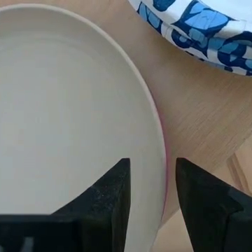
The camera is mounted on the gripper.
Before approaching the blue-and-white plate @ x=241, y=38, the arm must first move 1.4 in to the right and 2.3 in up.
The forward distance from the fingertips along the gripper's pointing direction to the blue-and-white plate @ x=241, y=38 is 0.3 in.
